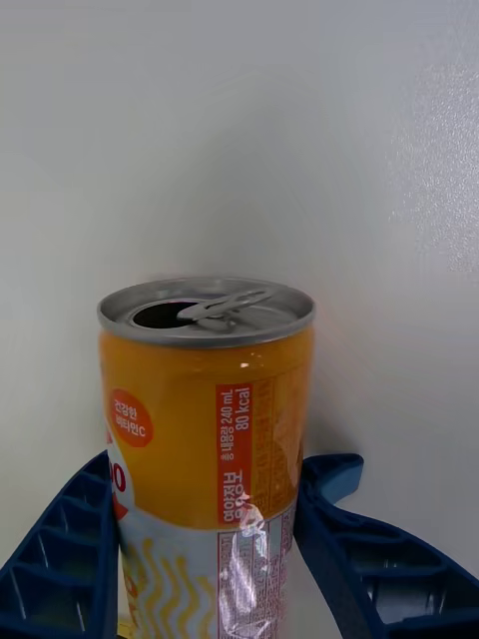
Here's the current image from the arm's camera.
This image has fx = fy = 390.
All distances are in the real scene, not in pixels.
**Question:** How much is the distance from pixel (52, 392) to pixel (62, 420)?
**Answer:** 13 millimetres

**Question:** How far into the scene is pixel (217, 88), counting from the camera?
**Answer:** 106 millimetres

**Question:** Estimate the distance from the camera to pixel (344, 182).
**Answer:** 102 millimetres

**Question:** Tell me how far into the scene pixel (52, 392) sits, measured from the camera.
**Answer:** 166 millimetres

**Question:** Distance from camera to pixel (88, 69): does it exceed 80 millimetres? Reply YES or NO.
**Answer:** YES

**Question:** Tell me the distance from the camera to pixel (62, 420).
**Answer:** 169 millimetres

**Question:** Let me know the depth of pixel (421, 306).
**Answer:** 104 millimetres

